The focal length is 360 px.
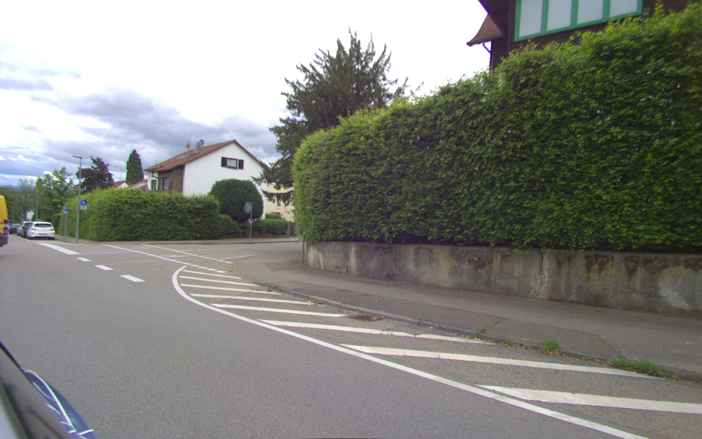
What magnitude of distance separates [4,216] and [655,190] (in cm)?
2024

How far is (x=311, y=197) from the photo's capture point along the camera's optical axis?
12.2 meters

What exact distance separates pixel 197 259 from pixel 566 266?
15.7 meters

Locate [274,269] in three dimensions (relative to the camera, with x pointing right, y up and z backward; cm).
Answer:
(-271, -188, -1384)

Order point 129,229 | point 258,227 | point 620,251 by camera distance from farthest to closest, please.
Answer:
point 258,227 > point 129,229 > point 620,251

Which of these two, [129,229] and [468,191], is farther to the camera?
[129,229]

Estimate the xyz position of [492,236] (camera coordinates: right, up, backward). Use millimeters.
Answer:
(3175, -388, -7871)

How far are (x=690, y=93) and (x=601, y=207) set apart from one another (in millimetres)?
2046

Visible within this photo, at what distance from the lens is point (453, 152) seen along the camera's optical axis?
8.12 m

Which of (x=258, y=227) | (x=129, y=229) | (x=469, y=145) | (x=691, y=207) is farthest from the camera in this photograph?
(x=258, y=227)

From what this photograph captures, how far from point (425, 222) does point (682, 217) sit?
4591mm

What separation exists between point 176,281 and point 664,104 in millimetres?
11569

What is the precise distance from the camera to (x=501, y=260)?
7.91 metres

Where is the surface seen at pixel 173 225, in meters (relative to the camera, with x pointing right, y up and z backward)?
(-12.73, -0.50, -27.04)

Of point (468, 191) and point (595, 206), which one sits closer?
point (595, 206)

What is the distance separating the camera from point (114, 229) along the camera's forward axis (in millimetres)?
26190

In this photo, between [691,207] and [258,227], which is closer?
[691,207]

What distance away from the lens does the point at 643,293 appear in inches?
250

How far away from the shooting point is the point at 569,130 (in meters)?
6.65

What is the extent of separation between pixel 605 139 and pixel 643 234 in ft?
5.52

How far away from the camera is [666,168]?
19.4 ft

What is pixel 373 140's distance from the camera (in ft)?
32.1

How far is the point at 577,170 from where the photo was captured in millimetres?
7288
